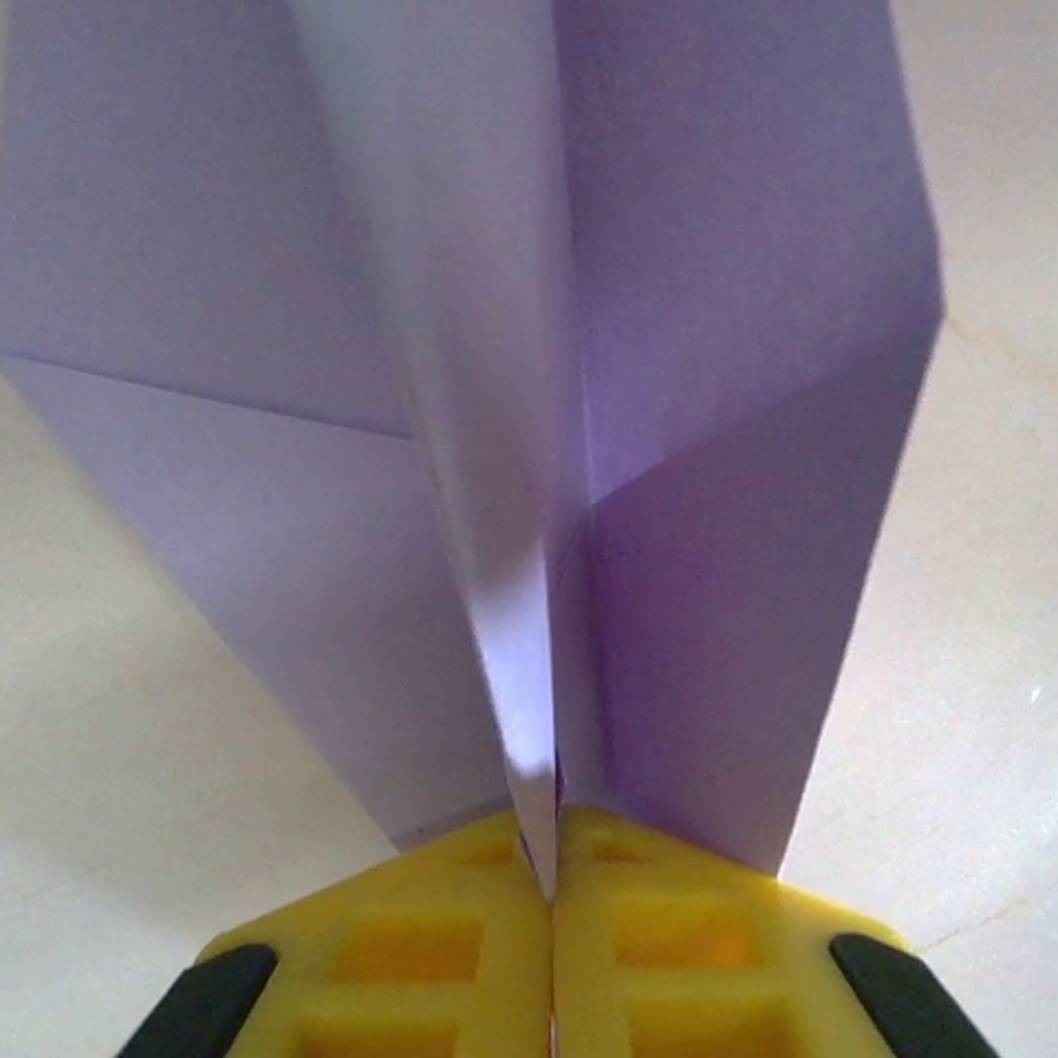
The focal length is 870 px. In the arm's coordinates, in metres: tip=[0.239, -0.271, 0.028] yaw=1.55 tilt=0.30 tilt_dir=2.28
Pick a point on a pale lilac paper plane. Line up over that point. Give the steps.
Pale lilac paper plane: at (474, 375)
Where the gripper would land: (530, 791)
Gap right in the picture ≈ -0.005 m
Gap up in the picture ≈ 0.050 m
Picture right, in the arm's axes = (cos(yaw), sin(yaw)) = (cos(1.55), sin(1.55)) = (0.021, 1.000)
Picture up, in the arm's axes = (-sin(yaw), cos(yaw)) = (-1.000, 0.021)
Move = gap right · picture right + gap up · picture up = -0.005 · (0.021, 1.000) + 0.050 · (-1.000, 0.021) = (-0.050, -0.004) m
Goal = tip + move = (0.239, -0.271) + (-0.050, -0.004) = (0.189, -0.275) m
Length of the move = √((-0.050)² + (-0.004)²) = 0.050 m
Lined up already (within 0.02 m)? 0.050 ≥ 0.02, so no
